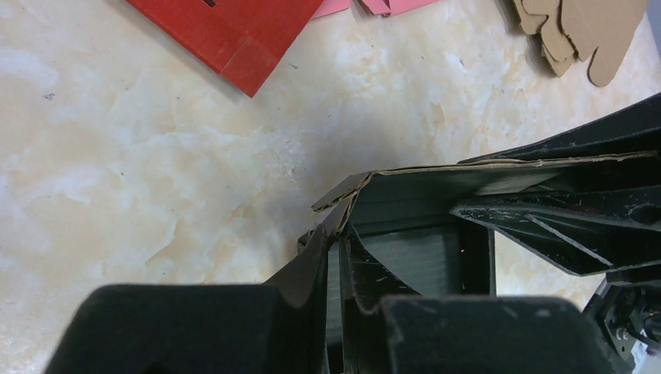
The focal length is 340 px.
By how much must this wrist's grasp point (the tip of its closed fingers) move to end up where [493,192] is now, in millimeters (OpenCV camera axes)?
(83, -17, 27)

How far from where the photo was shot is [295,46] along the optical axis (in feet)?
0.72

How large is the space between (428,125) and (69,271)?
0.812ft

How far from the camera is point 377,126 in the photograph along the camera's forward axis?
0.812 feet

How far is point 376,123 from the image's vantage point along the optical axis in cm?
24.7

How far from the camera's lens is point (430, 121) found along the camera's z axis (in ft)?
0.89

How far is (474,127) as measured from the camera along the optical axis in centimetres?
29.5

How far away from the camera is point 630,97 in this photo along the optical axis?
43.1 centimetres

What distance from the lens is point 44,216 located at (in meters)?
0.16

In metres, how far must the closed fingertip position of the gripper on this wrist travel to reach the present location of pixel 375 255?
0.09

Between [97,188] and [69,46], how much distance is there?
0.07m

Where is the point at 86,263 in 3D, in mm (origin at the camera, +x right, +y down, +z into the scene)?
(-123, 38, 164)

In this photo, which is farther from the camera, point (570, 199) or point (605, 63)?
point (605, 63)

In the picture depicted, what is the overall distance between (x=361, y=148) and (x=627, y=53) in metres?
0.43

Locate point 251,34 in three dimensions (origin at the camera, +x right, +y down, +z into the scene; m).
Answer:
(-0.047, -0.085, 0.188)

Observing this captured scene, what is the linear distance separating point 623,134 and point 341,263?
0.461 feet

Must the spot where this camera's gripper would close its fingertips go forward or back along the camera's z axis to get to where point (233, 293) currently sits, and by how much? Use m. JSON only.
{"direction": "back", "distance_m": 0.115}

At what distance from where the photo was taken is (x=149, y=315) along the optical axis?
32 mm

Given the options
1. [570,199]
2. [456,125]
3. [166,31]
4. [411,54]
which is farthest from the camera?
[456,125]

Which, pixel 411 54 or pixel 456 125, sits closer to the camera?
pixel 411 54

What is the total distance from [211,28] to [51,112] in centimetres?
8.8

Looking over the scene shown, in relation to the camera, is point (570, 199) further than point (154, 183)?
No

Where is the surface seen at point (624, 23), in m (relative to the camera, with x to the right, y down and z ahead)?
(0.356, -0.202, 0.411)

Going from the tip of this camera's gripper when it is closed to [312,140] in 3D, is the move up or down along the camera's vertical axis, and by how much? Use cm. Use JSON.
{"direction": "up", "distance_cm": 5.0}

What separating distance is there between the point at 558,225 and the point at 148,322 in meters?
0.18

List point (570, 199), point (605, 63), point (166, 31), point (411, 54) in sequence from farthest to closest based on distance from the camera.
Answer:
1. point (605, 63)
2. point (411, 54)
3. point (166, 31)
4. point (570, 199)

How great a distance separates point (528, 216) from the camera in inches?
6.58
